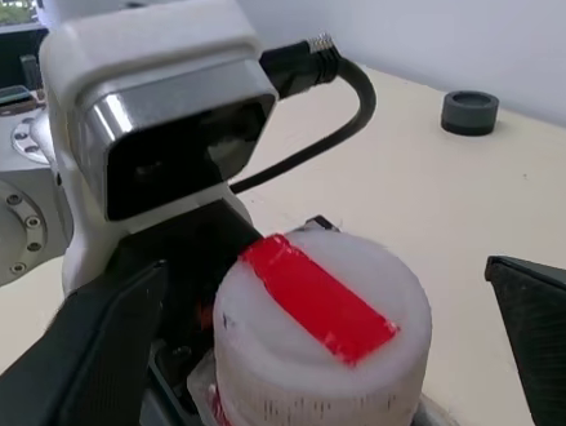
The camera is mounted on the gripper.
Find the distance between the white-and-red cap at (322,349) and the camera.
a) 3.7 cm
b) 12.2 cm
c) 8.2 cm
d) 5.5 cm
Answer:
c)
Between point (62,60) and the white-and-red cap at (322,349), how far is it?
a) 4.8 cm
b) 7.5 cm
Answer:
b)
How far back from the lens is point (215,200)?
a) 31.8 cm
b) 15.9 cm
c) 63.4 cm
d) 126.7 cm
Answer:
b)
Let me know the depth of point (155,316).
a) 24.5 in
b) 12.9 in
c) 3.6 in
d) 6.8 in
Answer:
c)
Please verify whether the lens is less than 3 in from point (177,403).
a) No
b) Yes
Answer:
a)
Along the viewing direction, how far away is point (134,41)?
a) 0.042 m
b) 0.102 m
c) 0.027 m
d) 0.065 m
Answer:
b)
